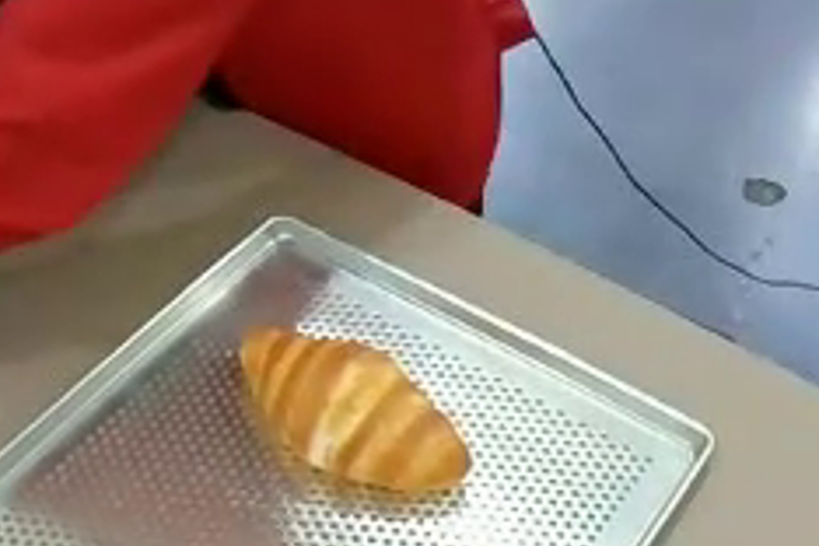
the golden croissant-shaped bread est. width: 2.7 in
